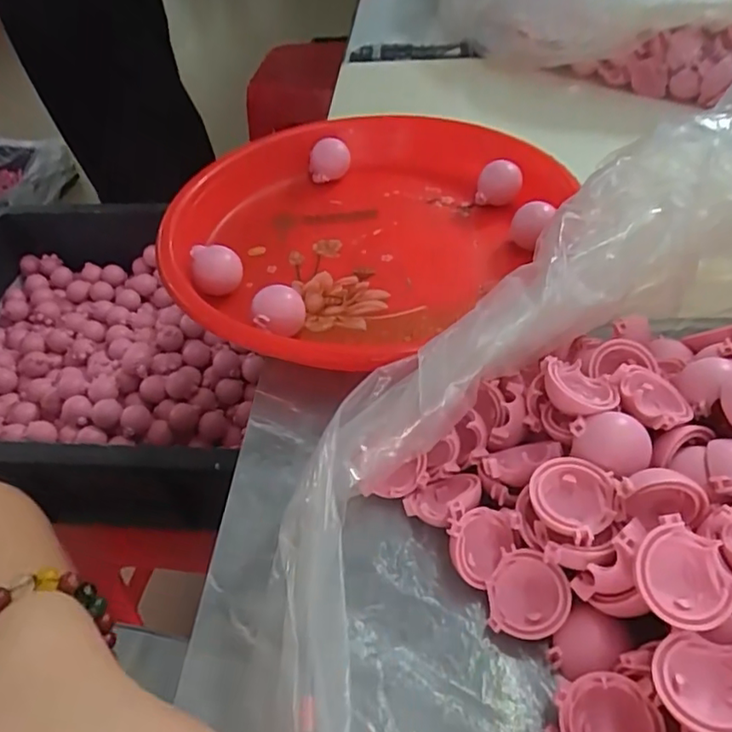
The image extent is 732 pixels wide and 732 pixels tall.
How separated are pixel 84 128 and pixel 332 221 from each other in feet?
2.960

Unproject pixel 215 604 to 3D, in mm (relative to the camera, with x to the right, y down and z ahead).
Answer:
(-59, 93, 229)

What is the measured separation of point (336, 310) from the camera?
1.111 ft

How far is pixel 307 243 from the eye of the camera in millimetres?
384

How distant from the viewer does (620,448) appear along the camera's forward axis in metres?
0.223

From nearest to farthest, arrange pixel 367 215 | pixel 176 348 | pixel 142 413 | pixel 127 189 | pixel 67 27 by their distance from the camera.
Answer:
1. pixel 367 215
2. pixel 142 413
3. pixel 176 348
4. pixel 67 27
5. pixel 127 189

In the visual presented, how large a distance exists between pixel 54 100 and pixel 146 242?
514 millimetres

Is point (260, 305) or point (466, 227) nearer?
point (260, 305)

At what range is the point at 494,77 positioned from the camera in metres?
0.632

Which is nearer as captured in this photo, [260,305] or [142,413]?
[260,305]

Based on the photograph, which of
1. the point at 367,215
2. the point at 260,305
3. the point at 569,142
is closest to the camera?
the point at 260,305

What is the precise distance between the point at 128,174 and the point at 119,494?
0.791 metres

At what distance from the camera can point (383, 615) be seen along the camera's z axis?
0.221m

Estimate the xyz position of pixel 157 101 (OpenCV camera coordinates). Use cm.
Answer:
(-37.0, -46.8, 103.9)

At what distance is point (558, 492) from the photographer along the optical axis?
0.712 ft

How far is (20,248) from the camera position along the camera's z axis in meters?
0.785

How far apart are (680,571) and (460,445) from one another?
3.74 inches

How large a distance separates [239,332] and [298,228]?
13.6 centimetres

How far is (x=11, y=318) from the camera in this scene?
0.740 m

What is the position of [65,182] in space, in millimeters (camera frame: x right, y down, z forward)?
(-941, -574, 1836)

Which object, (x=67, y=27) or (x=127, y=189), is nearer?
(x=67, y=27)

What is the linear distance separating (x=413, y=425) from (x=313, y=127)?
0.931 ft

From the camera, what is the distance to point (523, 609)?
0.211m
